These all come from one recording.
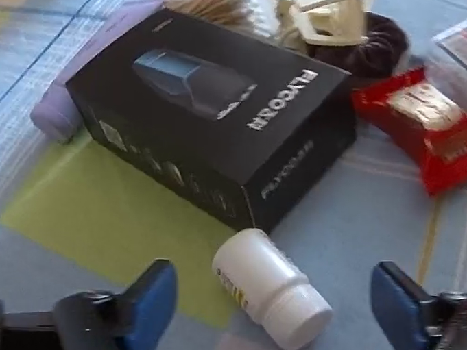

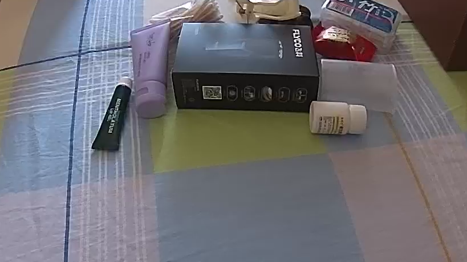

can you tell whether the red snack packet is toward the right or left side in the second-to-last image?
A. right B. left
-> A. right
